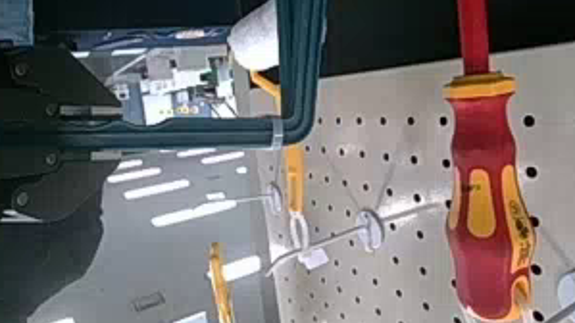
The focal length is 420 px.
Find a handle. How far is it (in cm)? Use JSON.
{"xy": [491, 233], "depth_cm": 15.8}
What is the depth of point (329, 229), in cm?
42.7
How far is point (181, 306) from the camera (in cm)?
329.4
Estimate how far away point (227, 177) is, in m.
4.301
